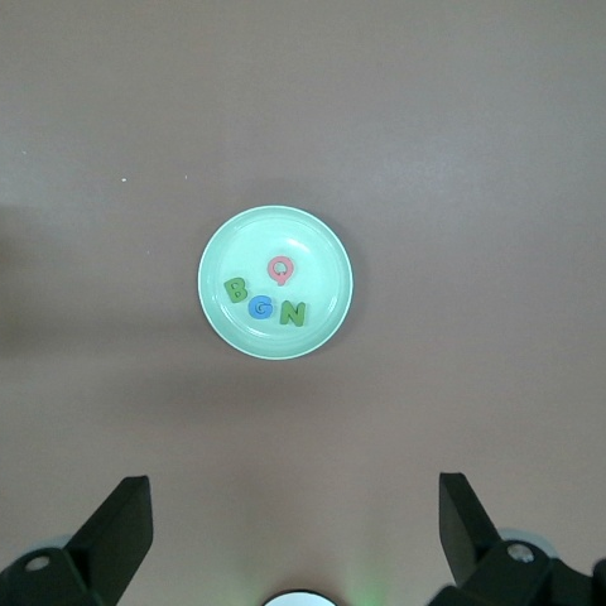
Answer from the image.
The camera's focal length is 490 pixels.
Question: Would a 500mm gap between the fingers be wide enough for the green plate located at x=275, y=272? Write 1 for yes and 0 for no.
Answer: 1

Question: Where the small green letter located at x=292, y=314 currently is, that's where the green plate located at x=275, y=272 should go; what's the move in the camera's left/right, up/down and forward/back directions? (in mm)
Answer: 21mm to the right; 57mm down; 6mm forward

